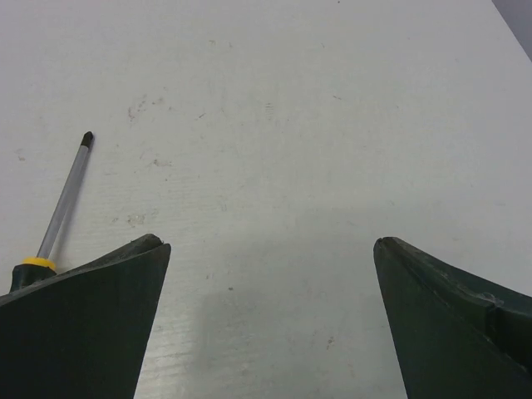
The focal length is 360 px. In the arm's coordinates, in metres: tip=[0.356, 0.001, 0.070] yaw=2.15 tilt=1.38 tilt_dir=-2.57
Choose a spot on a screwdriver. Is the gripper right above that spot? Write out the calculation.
Screwdriver: at (34, 270)
Where the gripper would land: (268, 287)
Gap right in the picture ≈ -0.128 m
Gap up in the picture ≈ 0.004 m
Picture right, in the arm's axes = (cos(yaw), sin(yaw)) = (cos(2.15), sin(2.15)) = (-0.547, 0.837)
Picture up, in the arm's axes = (-sin(yaw), cos(yaw)) = (-0.837, -0.547)
Move = gap right · picture right + gap up · picture up = -0.128 · (-0.547, 0.837) + 0.004 · (-0.837, -0.547) = (0.067, -0.109) m
New position = tip + move = (0.356, 0.001) + (0.067, -0.109) = (0.423, -0.108) m
Length of the move = √(0.067² + (-0.109)²) = 0.128 m
Lined up (within 0.02 m)? 0.128 ≥ 0.02, so no
